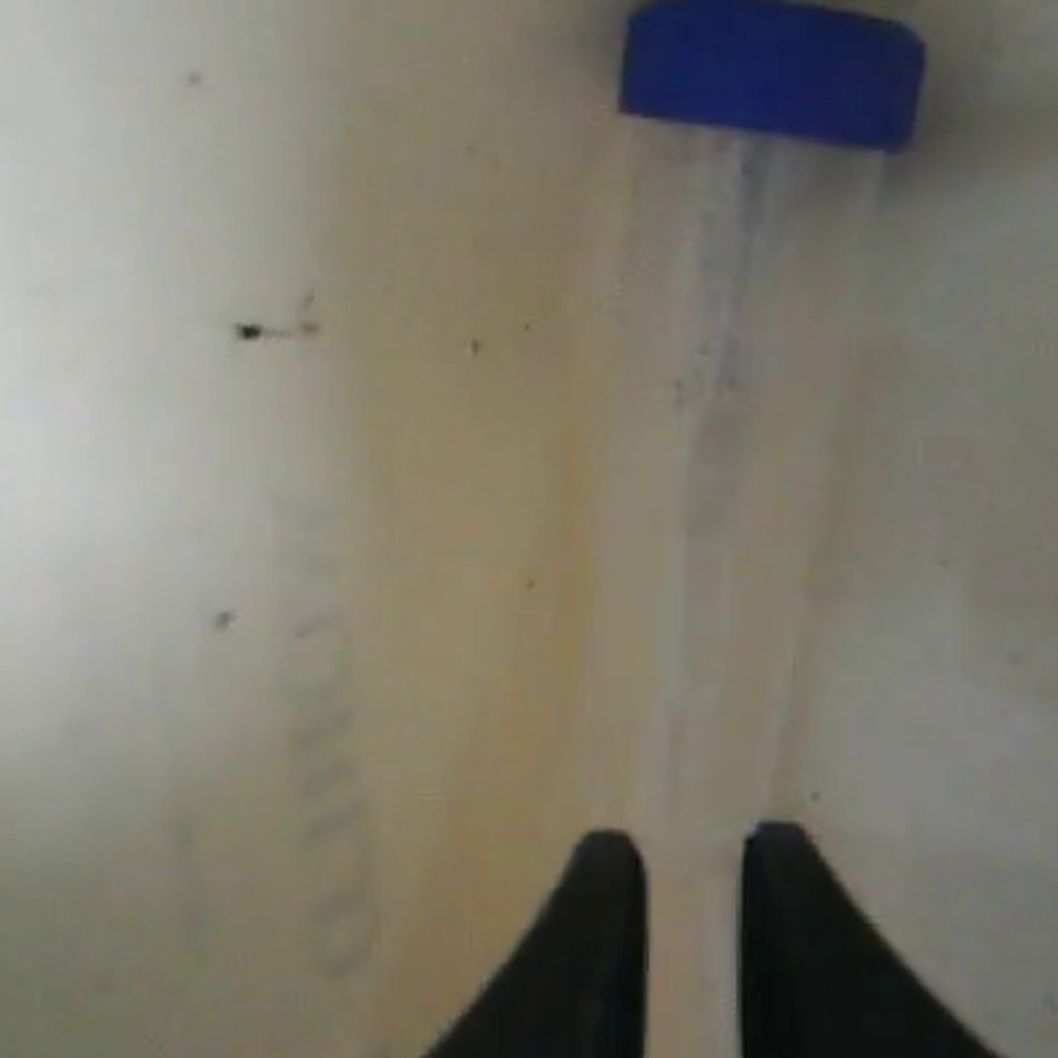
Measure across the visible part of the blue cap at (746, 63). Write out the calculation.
Physical size ≈ 3.4 cm
Edges: (626, 46), (918, 88)
Size in pixels = √((918 − 626)² + (88 − 46)²) = 295 px
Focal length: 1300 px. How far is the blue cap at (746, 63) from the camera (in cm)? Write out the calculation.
Depth = focal length × physical size / size in pixels = 1300 × 3.4 / 295 = 15.0 cm
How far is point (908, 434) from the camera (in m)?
0.164
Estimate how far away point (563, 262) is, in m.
0.165
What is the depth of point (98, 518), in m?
0.133
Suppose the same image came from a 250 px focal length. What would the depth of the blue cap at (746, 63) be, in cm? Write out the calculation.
Depth = focal length × physical size / size in pixels = 250 × 3.4 / 295 = 2.9 cm
